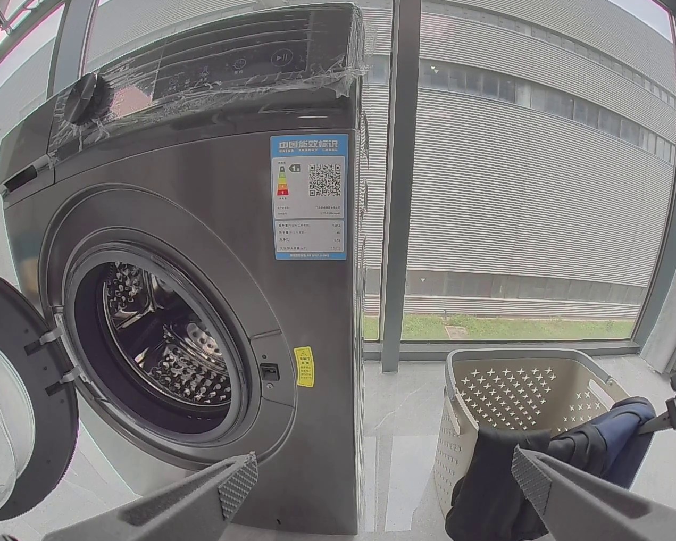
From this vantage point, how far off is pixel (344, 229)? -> 24.5cm
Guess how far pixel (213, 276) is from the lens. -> 28.3cm
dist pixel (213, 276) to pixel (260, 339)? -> 8.4cm
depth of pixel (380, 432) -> 71.6cm
